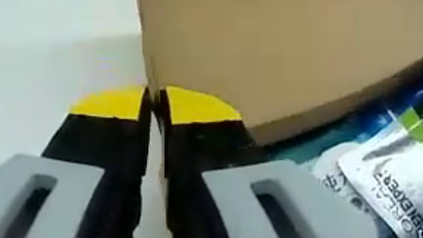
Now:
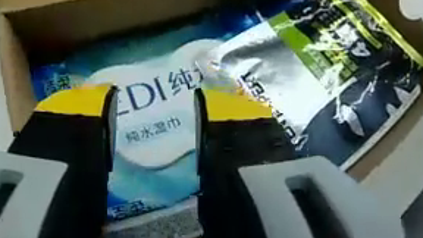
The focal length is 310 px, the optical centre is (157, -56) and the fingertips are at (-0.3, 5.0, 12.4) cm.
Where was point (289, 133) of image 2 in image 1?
[418, 219]
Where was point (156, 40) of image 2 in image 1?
[301, 148]
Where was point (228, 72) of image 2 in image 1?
[367, 170]
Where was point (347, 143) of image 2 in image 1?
out of view
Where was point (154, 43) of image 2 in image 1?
[300, 151]
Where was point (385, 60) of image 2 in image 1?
out of view
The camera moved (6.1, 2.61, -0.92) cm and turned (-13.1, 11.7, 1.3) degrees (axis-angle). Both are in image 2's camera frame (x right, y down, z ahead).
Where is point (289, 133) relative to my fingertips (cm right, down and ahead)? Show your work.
Match in image 1: (418, 219)
Lens distortion: too large to triangulate
Depth ≈ 14.5 cm
Right of the camera ≈ 7.7 cm
Down from the camera ≈ 11.1 cm
From the fingertips = (right, down, depth) - fingertips = (7.7, 11.1, 14.5) - (-0.3, 5.0, 12.4) = (8.0, 6.1, 2.1) cm
Between the fingers? no
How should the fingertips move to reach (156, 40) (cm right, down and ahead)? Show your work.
Match in image 1: (301, 148)
Lens distortion: too large to triangulate
Depth ≈ 20.2 cm
Right of the camera ≈ -0.1 cm
Down from the camera ≈ 6.5 cm
From the fingertips = (right, down, depth) - fingertips = (-0.1, 6.5, 20.2) - (-0.3, 5.0, 12.4) = (0.2, 1.5, 7.8) cm
Between the fingers? no
